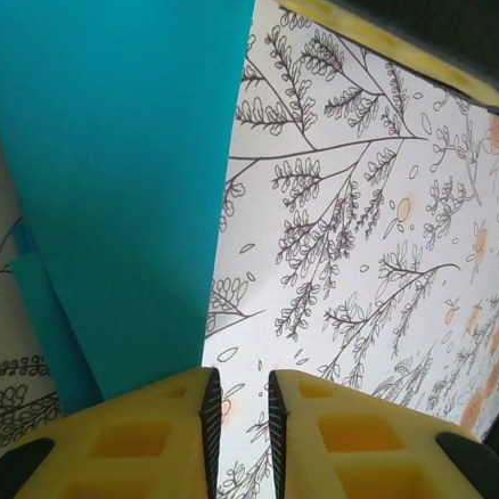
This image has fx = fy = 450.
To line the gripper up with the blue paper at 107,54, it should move 0.9 inches left and 2.6 inches up.
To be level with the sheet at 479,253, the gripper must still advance 5.1 inches.
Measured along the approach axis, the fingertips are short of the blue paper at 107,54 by 0.2 inches.
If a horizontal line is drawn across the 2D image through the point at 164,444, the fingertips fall above it.
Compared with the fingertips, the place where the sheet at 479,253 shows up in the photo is higher.
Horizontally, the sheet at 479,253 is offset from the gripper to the right.
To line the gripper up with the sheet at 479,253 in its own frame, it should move 4.8 inches right and 1.6 inches down.
